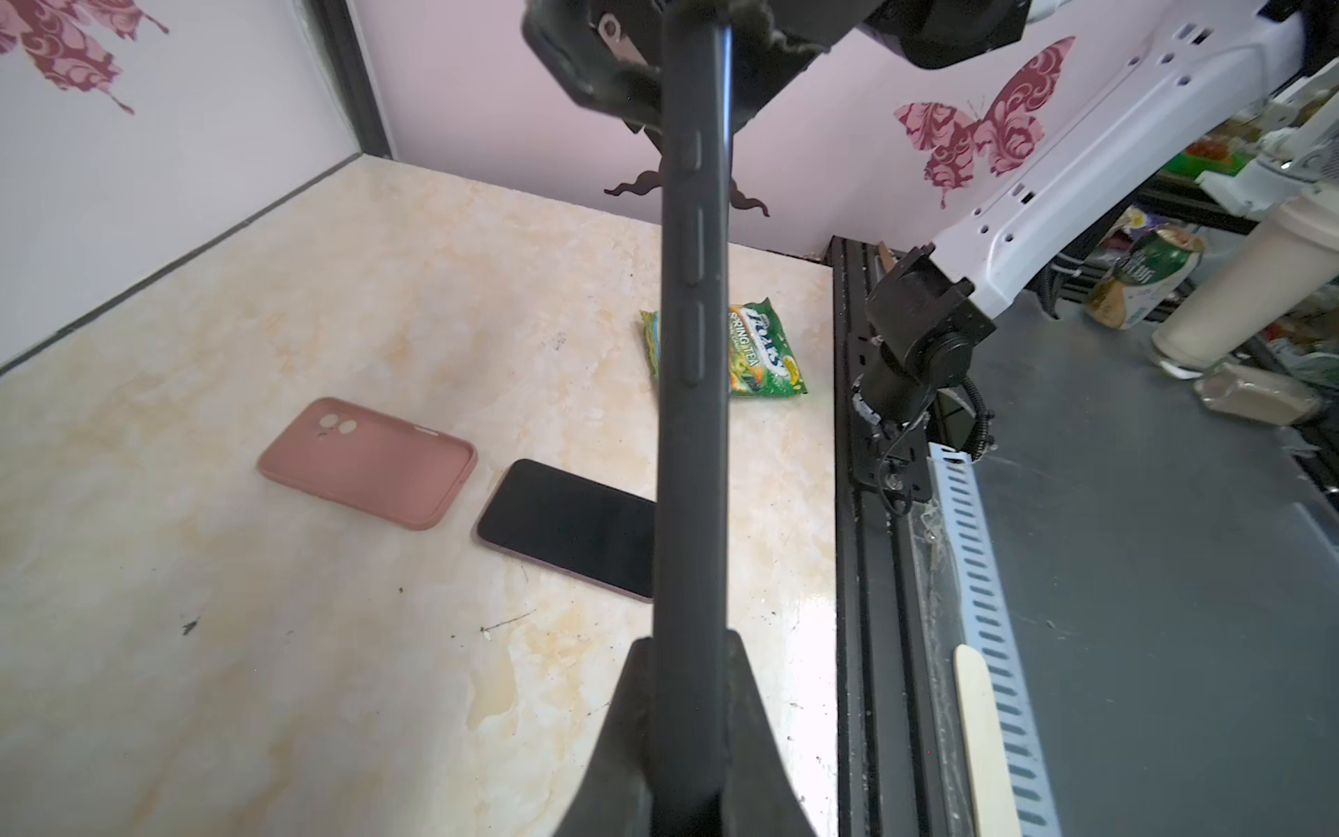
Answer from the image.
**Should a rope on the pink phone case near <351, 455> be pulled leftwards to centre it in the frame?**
no

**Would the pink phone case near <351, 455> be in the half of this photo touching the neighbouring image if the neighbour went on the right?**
no

